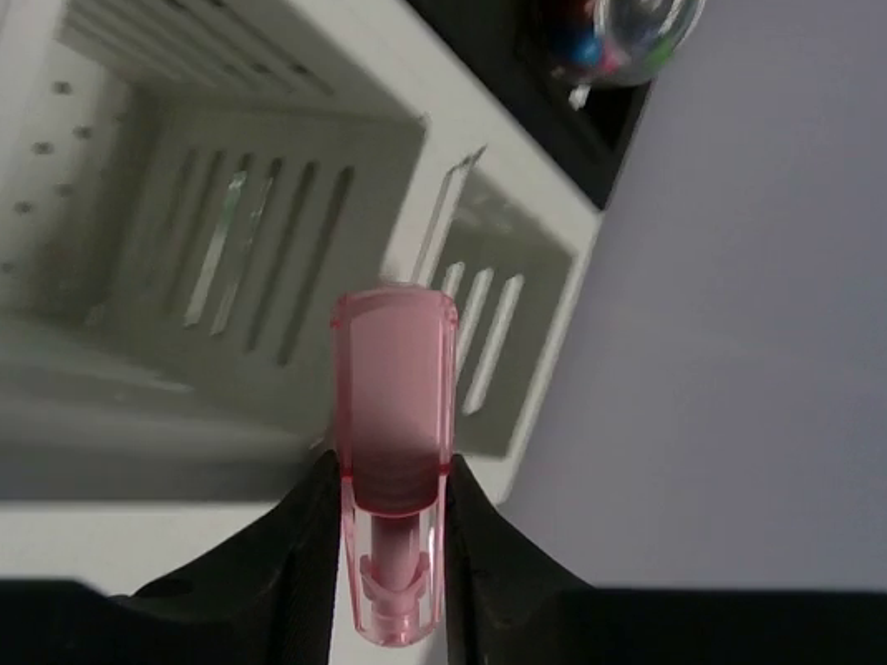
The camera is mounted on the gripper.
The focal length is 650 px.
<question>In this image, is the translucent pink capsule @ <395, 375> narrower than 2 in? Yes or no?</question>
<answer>Yes</answer>
